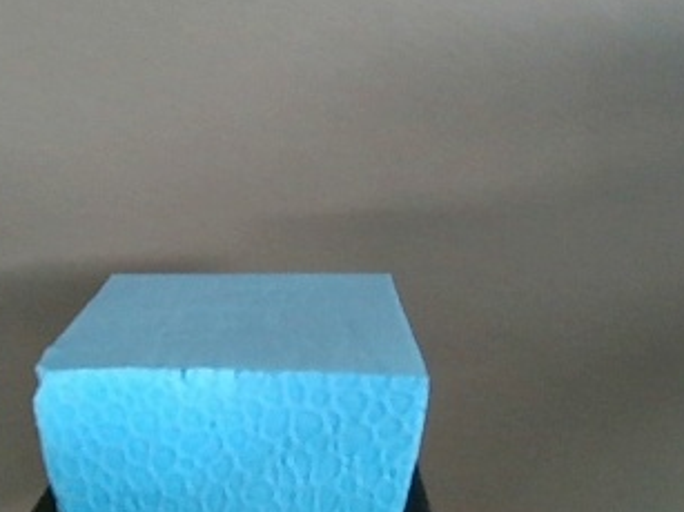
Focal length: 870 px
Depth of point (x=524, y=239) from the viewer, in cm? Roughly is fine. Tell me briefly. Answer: Point (x=524, y=239) sits 29 cm from the camera.
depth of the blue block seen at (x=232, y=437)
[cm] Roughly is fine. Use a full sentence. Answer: Relative to the camera, the blue block seen at (x=232, y=437) sits at a depth of 13 cm.
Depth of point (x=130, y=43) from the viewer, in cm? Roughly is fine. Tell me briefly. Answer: The range from the camera to point (x=130, y=43) is 25 cm.
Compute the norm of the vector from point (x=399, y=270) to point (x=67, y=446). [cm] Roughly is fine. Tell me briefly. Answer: The straight-line distance between point (x=399, y=270) and point (x=67, y=446) is 17 cm.
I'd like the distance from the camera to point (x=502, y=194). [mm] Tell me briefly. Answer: The depth of point (x=502, y=194) is 289 mm.
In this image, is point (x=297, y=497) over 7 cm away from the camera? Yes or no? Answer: Yes.
